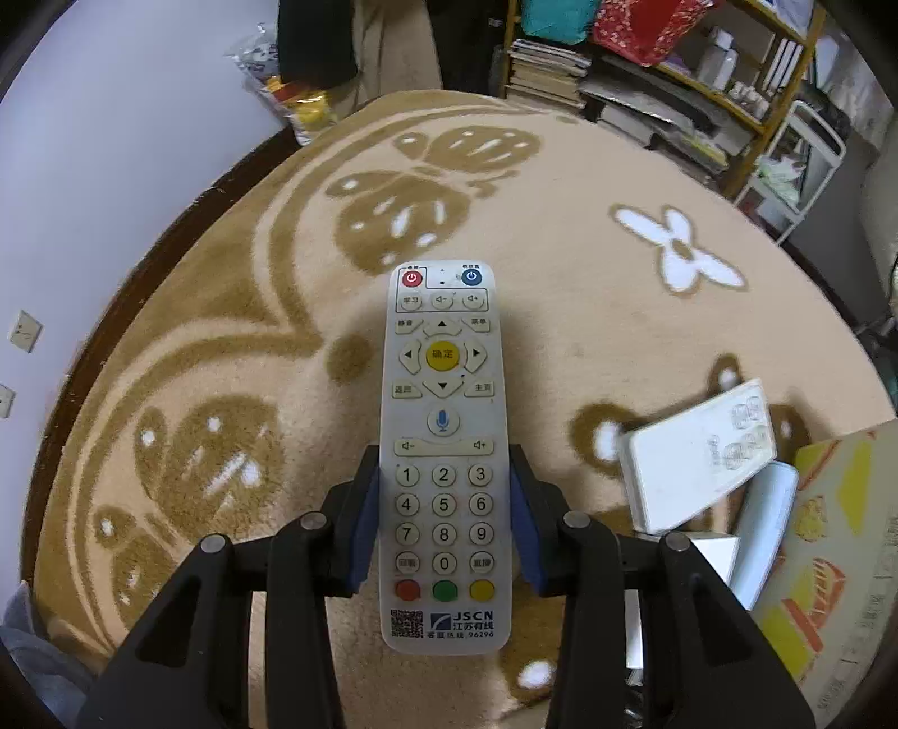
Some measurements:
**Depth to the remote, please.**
107 millimetres

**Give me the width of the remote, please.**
42 millimetres

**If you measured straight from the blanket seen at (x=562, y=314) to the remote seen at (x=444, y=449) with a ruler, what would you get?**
97 millimetres

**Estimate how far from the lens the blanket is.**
164 millimetres

